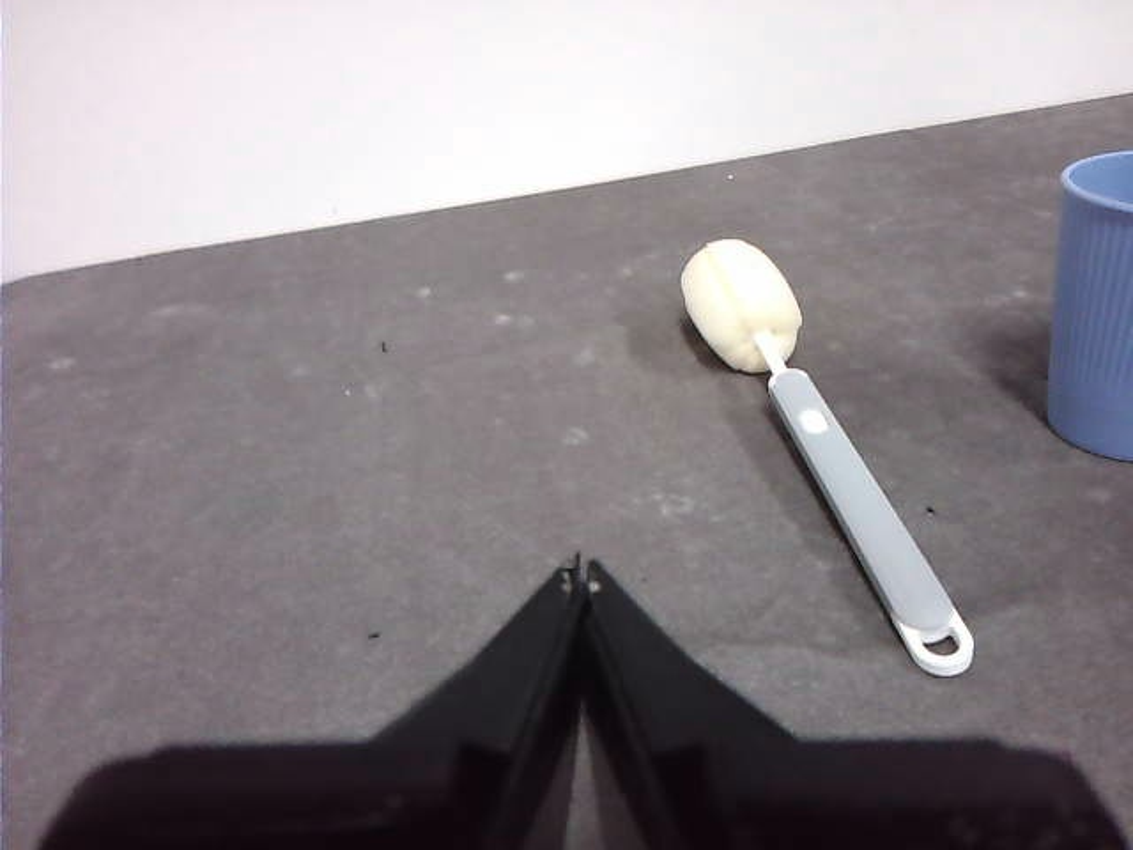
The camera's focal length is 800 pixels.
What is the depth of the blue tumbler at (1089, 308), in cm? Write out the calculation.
Physical size ≈ 11.9 cm
Edge pixels: (1089, 158), (1089, 452)
Apparent size = 452 - 158 = 294 px
Depth = focal length × physical size / apparent size = 800 × 11.9 / 294 = 32.4 cm
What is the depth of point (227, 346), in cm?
52.1
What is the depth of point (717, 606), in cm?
28.6
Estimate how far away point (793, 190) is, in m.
0.673
